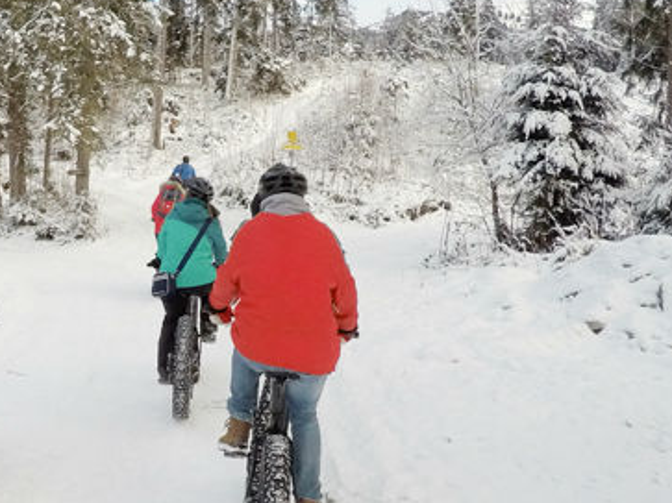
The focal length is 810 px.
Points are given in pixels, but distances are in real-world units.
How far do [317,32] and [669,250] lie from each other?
4368cm

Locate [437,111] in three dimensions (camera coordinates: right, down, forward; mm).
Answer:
(2147, -3174, 18963)

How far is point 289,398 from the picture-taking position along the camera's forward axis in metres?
4.36

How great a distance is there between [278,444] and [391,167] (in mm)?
25030

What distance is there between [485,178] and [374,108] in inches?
580

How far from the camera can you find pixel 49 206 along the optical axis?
770 inches

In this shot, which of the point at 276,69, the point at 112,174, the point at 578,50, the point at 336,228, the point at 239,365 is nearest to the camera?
the point at 239,365

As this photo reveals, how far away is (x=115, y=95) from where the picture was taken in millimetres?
19477

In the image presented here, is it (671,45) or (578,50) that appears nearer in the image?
(578,50)

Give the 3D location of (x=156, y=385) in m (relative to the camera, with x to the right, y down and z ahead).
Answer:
(-1.73, 1.27, 7.71)

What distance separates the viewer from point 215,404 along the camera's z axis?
721 cm

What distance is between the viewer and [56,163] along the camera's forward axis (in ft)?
97.4

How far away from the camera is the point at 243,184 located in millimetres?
26065

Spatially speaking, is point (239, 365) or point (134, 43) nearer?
point (239, 365)

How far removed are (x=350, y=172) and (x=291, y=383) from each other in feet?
77.2

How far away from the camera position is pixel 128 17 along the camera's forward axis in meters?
19.0

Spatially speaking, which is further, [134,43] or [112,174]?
[112,174]

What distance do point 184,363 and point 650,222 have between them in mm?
10862

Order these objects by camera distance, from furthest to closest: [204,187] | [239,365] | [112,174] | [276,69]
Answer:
[276,69] → [112,174] → [204,187] → [239,365]

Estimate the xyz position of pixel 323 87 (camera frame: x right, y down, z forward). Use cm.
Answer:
(-80, -813, 4053)

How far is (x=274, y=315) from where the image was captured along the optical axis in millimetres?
4324

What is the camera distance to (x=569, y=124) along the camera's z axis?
13.8 m

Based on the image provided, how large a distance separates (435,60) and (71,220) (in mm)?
9094
